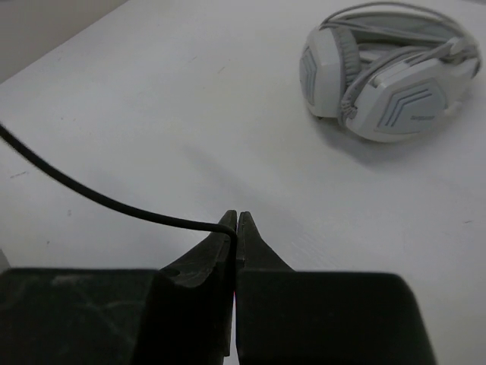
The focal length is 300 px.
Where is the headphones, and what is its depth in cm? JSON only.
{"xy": [383, 72], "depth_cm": 26.9}
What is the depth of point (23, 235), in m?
0.361
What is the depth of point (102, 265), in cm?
32.0
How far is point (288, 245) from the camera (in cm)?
29.5
